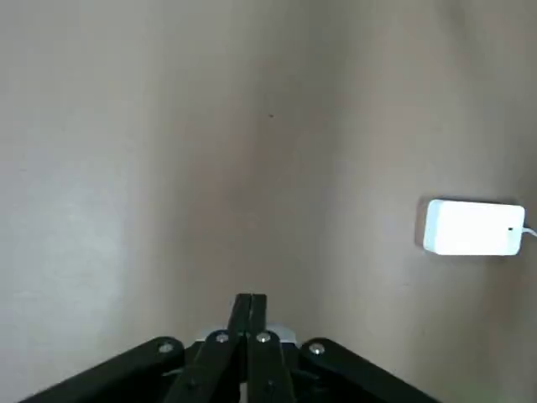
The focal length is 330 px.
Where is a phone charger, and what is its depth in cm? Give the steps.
Pixel: (459, 227)
Edges: (471, 254), (475, 202)
Size in the image = sqrt((475 - 471)^2 + (254 - 202)^2) = 52 px
Actual size: about 8.6 cm
Distance = focal length * actual size / size in the image = 330 * 8.6 / 52 = 54.6 cm
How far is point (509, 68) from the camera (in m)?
0.55
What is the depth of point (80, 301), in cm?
38.9
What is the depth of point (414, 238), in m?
0.53
